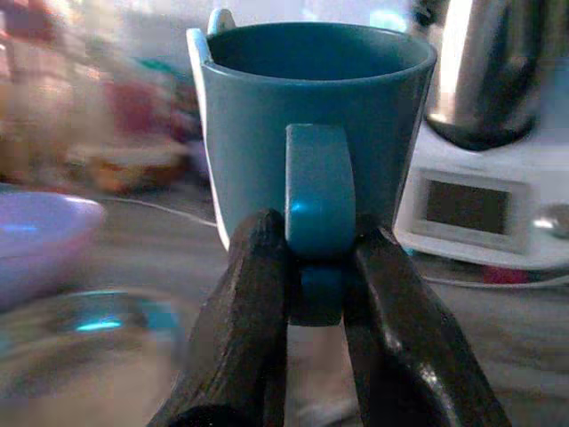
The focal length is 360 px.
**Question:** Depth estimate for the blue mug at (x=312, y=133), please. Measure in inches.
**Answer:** 3.7

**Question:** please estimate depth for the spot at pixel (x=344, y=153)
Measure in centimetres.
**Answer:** 8.7

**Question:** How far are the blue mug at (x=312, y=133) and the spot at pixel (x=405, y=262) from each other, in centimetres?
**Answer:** 4.1

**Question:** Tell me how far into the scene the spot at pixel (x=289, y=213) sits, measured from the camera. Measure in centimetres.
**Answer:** 7.6

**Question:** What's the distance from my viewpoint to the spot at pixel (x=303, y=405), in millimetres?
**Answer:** 230

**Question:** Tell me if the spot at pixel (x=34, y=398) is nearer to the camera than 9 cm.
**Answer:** no

